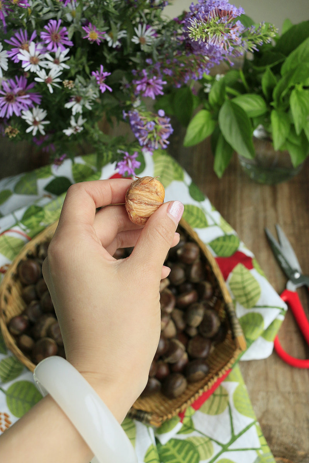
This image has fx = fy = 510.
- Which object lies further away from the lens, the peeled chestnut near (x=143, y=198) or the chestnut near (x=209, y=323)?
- The more distant is the chestnut.
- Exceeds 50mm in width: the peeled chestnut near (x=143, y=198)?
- Nope
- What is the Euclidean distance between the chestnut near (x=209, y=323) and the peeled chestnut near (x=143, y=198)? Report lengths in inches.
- Roughly 7.3in.
